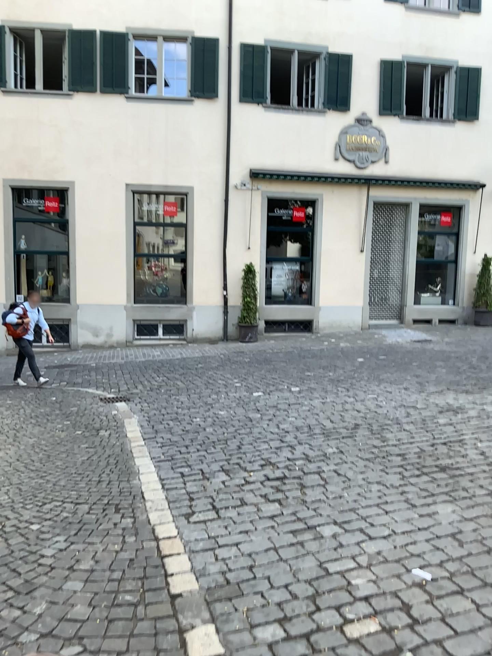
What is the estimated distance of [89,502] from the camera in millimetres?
3686

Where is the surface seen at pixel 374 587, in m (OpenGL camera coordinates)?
(0.59, -1.21, -2.53)

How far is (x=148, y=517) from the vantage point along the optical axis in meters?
3.41

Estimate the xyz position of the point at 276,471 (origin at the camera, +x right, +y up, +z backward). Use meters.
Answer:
(0.23, -1.12, -4.20)

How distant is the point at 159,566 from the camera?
278 centimetres

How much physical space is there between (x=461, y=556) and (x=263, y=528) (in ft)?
3.55

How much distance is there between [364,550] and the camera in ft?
9.39

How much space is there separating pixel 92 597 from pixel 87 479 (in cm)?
172

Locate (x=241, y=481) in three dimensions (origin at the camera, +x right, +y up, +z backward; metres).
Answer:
(-0.05, -1.14, -4.02)

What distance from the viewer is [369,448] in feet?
15.3

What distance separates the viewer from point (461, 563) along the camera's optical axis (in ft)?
8.81

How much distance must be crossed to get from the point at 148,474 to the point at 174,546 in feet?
4.26

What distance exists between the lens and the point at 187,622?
2301 millimetres

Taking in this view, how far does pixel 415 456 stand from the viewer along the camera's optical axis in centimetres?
442

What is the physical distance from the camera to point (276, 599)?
8.05 ft
